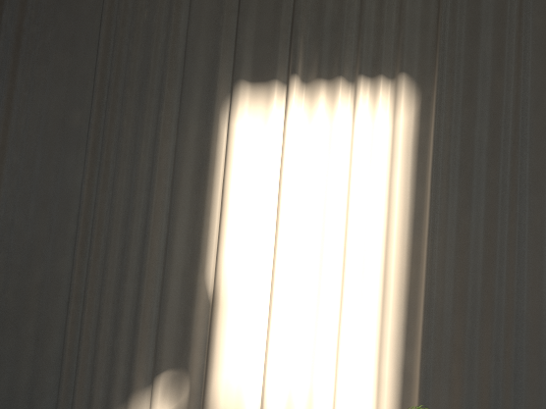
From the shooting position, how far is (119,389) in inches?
324

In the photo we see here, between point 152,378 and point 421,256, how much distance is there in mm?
2825

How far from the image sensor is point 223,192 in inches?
329

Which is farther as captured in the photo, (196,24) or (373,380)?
(196,24)

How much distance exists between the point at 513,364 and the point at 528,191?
149cm

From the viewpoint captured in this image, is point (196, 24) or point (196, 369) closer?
point (196, 369)

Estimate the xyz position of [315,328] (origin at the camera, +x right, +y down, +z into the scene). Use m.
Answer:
(0.39, 1.12, 7.80)

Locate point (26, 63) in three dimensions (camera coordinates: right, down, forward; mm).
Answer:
(-2696, -1535, 9482)

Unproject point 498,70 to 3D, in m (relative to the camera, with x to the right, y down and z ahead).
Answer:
(1.98, -1.17, 7.87)

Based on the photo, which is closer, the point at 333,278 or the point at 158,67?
the point at 333,278

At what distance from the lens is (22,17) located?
964cm

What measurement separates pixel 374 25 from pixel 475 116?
52.4 inches

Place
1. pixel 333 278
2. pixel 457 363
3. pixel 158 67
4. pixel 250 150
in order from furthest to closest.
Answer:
pixel 158 67, pixel 250 150, pixel 333 278, pixel 457 363

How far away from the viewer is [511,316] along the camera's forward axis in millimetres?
7283

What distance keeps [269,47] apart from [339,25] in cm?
71

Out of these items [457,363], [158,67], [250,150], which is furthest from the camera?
[158,67]

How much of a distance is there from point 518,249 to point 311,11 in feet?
10.1

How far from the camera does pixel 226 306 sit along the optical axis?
26.6 ft

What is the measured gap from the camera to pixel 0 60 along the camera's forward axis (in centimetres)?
965

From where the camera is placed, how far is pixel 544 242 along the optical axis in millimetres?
7357

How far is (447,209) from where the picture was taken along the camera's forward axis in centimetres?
769

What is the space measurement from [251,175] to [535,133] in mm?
2584

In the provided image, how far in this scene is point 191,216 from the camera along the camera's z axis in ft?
27.8
